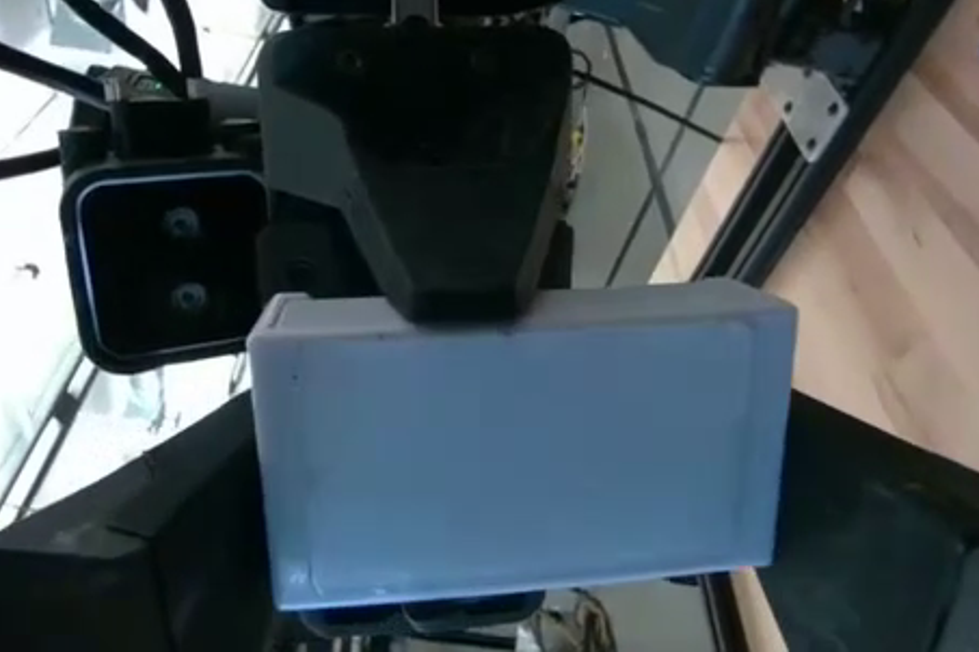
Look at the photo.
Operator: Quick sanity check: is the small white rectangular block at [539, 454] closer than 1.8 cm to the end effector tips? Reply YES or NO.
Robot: NO
